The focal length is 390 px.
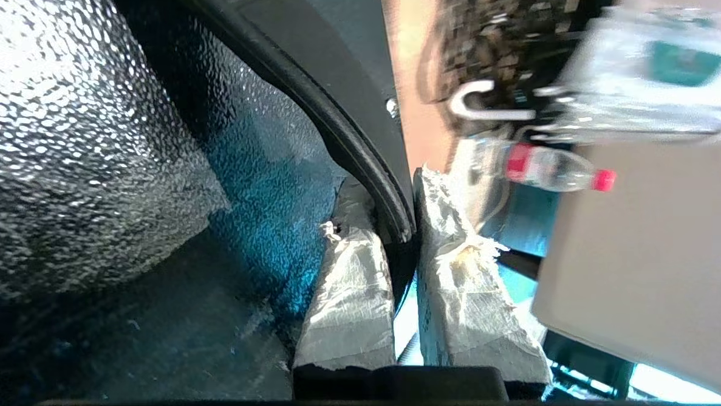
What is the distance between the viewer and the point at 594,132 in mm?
546

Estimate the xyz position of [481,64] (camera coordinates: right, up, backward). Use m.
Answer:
(0.210, 0.239, -0.674)

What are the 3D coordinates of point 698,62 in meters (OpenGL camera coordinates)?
(0.428, 0.177, -0.489)

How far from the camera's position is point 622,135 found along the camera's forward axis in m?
0.545

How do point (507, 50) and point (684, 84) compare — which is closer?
point (684, 84)

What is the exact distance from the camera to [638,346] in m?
0.701

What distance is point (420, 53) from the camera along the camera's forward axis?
53.5 cm

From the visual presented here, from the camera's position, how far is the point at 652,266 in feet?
2.250

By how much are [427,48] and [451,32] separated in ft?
0.224

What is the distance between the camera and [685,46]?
49.0cm

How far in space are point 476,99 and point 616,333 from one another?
20.00 inches

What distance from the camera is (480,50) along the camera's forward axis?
0.662 m

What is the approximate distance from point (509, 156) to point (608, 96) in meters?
0.187

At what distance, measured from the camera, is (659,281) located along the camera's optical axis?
0.680m

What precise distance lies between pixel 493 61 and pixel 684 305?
1.744 ft

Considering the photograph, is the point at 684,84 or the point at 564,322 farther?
the point at 564,322

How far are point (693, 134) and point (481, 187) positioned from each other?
34.5 cm

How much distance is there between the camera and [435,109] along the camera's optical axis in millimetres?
603

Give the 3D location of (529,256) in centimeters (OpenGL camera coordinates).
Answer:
(39.1, -12.3, -90.1)

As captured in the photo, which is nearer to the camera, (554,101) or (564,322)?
(554,101)

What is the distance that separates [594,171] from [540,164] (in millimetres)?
111
